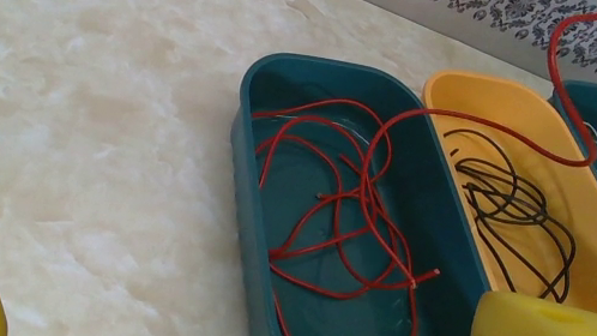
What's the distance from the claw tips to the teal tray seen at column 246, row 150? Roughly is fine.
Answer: about 22 centimetres
